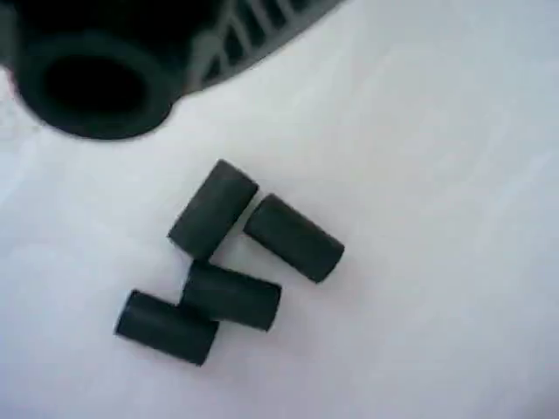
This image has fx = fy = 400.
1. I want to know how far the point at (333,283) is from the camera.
32.4 cm
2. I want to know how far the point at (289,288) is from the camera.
31.9 cm
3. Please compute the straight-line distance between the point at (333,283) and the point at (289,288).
3.6 cm
